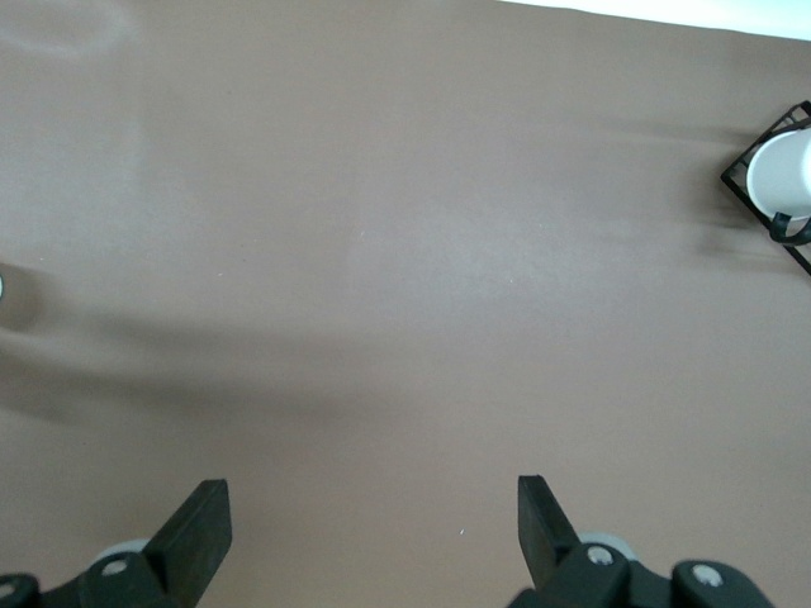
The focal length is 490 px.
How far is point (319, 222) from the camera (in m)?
0.607
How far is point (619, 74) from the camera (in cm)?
59.3
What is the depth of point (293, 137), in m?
0.603
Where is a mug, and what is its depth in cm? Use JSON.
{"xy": [778, 176], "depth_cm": 49.6}
